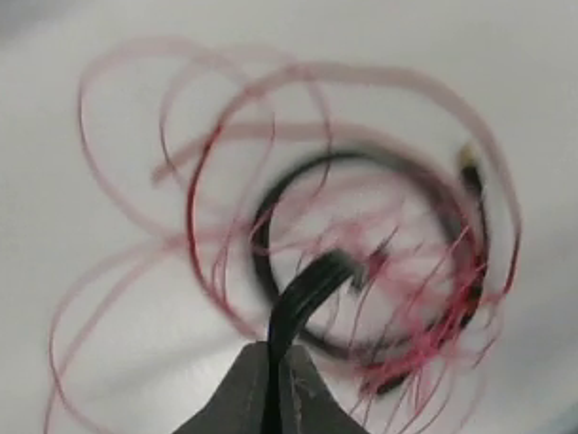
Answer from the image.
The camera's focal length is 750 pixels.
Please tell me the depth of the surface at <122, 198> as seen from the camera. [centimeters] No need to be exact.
44cm.
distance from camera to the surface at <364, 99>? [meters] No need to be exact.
0.49m.
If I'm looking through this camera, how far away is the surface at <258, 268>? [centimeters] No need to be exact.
44cm.
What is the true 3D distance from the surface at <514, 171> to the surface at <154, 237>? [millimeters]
239mm.
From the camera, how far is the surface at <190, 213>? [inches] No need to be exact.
17in.
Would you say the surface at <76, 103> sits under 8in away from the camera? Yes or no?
No.
